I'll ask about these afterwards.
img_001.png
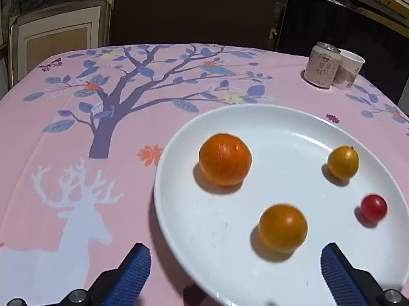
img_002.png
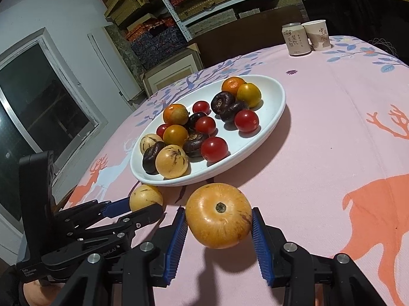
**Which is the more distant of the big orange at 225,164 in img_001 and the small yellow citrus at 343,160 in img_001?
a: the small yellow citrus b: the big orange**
a

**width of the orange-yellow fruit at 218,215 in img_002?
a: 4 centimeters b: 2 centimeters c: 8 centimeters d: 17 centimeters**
a

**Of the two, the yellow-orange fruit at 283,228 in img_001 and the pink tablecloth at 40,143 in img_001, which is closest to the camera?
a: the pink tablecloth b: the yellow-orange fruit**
b

